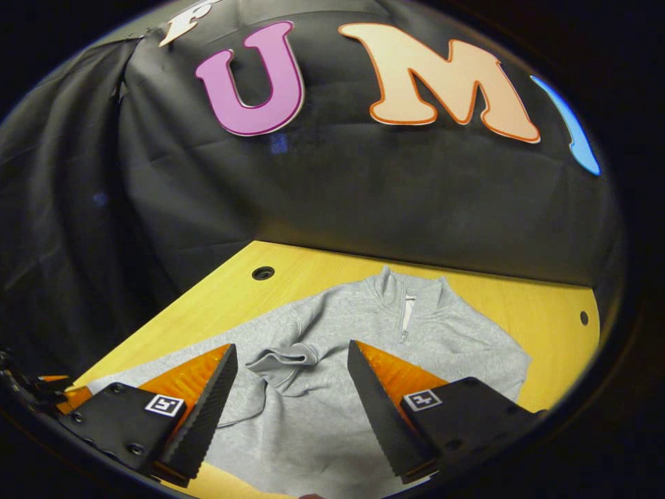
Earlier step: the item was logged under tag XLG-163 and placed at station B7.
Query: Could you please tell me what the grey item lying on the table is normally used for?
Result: It is a garment normally worn on the upper body to keep warm.
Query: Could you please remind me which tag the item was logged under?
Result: XLG-163
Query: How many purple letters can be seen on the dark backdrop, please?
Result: There is one purple letter.
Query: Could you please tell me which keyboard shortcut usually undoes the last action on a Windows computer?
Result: Ctrl+Z
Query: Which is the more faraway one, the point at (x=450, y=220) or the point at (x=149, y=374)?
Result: Looking at the point at (x=450, y=220) and the point at (x=149, y=374), the one further back is the point at (x=450, y=220).
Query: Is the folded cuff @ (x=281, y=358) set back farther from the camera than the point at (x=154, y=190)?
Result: no
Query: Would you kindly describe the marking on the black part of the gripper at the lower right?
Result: It has a small square marker with a black-and-white pattern.
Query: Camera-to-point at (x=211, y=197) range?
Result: Judging by eye, the point at (x=211, y=197) is 548 mm from the camera.
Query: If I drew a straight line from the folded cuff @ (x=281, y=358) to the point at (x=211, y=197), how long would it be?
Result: A string stretched from the folded cuff @ (x=281, y=358) to the point at (x=211, y=197) would measure 530 mm.
